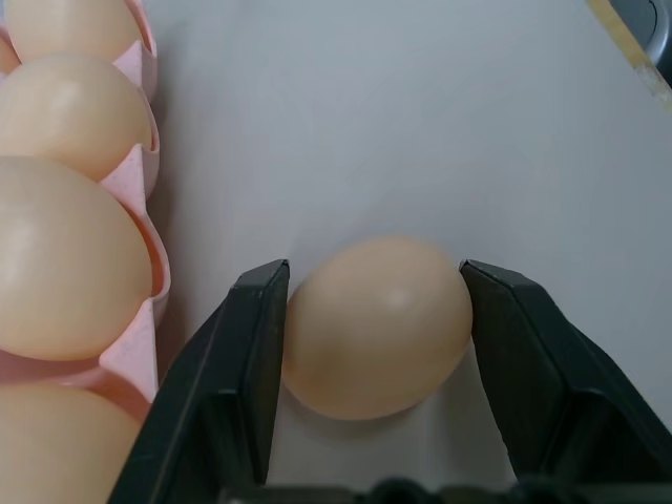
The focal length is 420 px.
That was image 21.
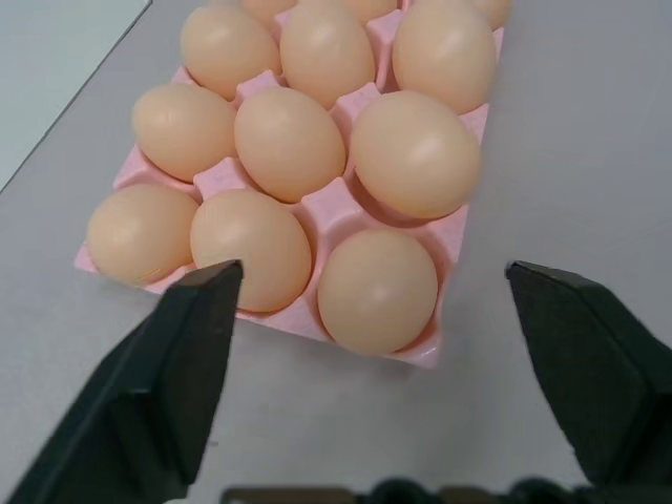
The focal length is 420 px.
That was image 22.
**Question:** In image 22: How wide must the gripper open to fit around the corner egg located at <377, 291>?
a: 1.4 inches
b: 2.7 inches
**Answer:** a

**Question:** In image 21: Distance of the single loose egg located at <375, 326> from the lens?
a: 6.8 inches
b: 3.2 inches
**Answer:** b

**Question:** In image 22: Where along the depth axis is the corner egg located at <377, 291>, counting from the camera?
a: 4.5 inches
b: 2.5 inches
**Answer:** a

